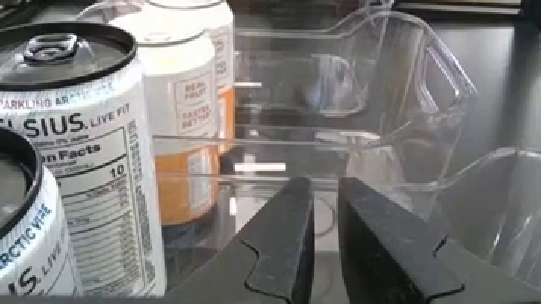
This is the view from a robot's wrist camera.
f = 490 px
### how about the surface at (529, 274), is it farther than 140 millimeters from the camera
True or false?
True.

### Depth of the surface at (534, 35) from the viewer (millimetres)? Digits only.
645

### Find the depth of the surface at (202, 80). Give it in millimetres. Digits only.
258

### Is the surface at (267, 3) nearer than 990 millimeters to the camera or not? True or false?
True.

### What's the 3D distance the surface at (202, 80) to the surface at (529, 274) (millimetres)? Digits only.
182

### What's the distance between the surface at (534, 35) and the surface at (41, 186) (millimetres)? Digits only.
698

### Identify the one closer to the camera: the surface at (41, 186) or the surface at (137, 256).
surface at (41, 186)

